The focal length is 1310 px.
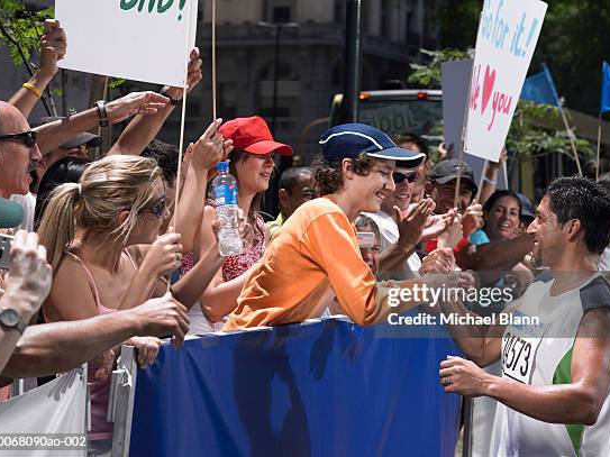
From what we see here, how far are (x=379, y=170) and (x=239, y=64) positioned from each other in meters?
48.3

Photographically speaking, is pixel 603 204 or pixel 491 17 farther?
pixel 491 17

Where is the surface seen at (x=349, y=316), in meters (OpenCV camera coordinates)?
(0.17, 0.34, 5.08)

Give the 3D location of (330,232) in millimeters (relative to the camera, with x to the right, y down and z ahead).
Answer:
(95, 17, 4847)

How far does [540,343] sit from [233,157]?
2.01 m

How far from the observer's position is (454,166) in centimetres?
840

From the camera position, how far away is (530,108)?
2079 cm

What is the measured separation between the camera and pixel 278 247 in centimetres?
499

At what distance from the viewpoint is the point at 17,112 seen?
15.3 ft

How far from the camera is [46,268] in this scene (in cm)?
291

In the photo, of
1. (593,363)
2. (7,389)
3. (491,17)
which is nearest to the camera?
(7,389)

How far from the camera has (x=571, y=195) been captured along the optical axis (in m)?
4.85

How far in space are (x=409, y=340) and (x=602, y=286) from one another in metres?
1.59

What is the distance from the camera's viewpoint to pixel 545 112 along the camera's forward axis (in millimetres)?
20870

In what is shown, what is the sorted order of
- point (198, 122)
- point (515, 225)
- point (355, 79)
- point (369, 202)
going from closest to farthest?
point (369, 202)
point (515, 225)
point (355, 79)
point (198, 122)

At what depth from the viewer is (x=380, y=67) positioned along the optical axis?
191 ft

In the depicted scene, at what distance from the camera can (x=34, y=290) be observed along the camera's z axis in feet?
9.48

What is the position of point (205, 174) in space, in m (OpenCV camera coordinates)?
(-0.39, -0.21, 5.09)

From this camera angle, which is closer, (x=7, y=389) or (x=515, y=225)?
(x=7, y=389)

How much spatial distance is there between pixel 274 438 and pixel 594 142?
2245 cm

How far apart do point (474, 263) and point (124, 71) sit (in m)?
3.06

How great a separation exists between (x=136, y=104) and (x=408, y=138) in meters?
2.86

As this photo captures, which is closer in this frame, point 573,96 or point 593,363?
point 593,363
